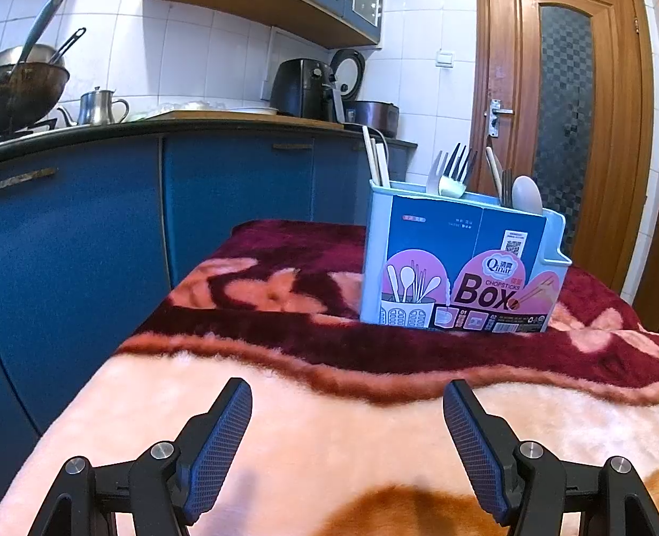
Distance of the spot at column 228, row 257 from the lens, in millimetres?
Estimated at 398 mm.
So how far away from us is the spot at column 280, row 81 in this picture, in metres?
Maybe 1.117 m.
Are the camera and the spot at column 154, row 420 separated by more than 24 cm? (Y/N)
N
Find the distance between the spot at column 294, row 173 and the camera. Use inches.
Estimated at 33.6 in.
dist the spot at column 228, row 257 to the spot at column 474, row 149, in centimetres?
They're about 131.8 cm apart.
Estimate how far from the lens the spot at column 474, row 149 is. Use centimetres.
132.4 cm, roughly.
